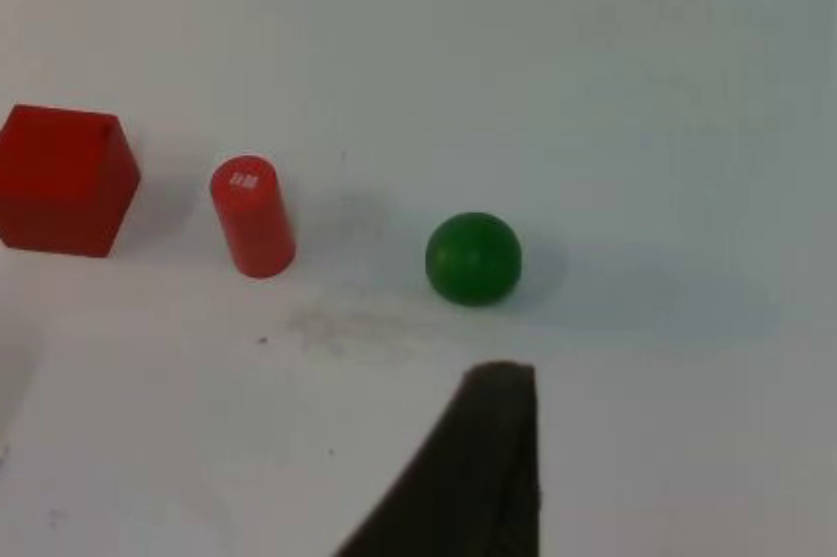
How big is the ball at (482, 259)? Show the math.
Physical span ~ 4.2 cm
Edge pixels: (426, 259), (520, 259)
Span in the image = 520 - 426 = 94 px
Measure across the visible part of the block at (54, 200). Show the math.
Physical span ~ 6.5 cm
Edge pixels: (49, 250), (65, 111)
Span in the image = sqrt((65 - 49)**2 + (250 - 111)**2) = 140 px
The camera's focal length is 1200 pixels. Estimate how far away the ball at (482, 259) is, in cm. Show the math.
Depth = focal length * physical span / span in the image = 1200 * 4.2 / 94 = 53.6 cm
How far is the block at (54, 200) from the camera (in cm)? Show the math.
Depth = focal length * physical span / span in the image = 1200 * 6.5 / 140 = 55.7 cm
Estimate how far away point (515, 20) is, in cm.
67.4
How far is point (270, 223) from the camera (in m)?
0.534
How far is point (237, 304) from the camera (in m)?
0.552
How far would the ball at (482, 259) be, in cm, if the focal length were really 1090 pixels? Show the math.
Depth = focal length * physical span / span in the image = 1090 * 4.2 / 94 = 48.7 cm
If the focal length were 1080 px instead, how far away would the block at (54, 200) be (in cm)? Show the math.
Depth = focal length * physical span / span in the image = 1080 * 6.5 / 140 = 50.1 cm
